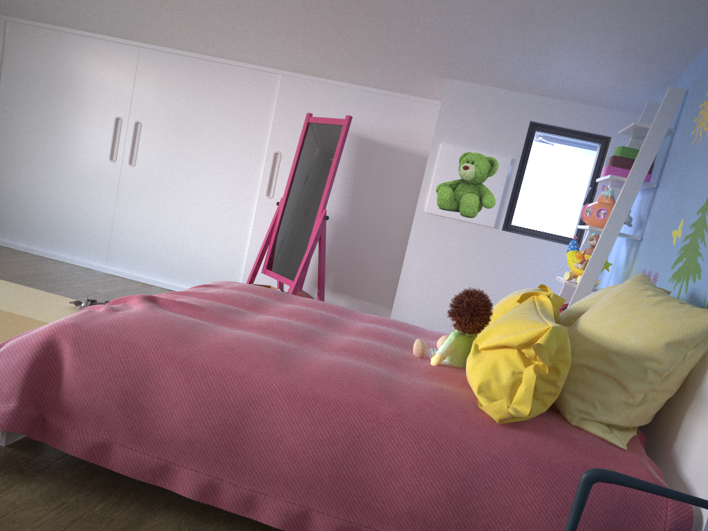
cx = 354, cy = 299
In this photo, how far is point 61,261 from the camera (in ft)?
16.0

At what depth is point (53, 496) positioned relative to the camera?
5.75 ft

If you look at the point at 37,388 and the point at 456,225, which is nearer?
the point at 37,388

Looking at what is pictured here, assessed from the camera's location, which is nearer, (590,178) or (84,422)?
(84,422)

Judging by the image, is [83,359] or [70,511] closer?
[70,511]

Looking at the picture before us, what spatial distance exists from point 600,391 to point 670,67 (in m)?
2.05

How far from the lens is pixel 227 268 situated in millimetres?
4665

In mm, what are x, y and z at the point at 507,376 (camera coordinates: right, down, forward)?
(475, 240, 1898)

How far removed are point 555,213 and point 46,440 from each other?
124 inches

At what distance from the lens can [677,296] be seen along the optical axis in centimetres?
242

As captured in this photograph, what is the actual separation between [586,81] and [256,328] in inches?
95.5

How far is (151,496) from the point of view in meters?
1.86

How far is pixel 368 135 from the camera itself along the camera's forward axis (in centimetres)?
432

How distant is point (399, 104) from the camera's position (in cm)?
426

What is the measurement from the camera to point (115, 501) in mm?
1793

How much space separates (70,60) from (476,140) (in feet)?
10.4

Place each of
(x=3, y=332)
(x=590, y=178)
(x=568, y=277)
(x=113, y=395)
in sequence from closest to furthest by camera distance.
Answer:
(x=113, y=395) < (x=3, y=332) < (x=568, y=277) < (x=590, y=178)

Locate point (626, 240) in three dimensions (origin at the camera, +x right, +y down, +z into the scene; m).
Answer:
(1.51, -0.32, 3.38)

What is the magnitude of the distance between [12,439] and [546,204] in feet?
10.4

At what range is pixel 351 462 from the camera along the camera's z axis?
1.70 meters

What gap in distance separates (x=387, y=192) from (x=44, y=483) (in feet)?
10.1

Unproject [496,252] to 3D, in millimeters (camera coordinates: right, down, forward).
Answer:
(907, -297, 3908)

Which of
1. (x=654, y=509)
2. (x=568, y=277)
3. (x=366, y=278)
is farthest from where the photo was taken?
(x=366, y=278)
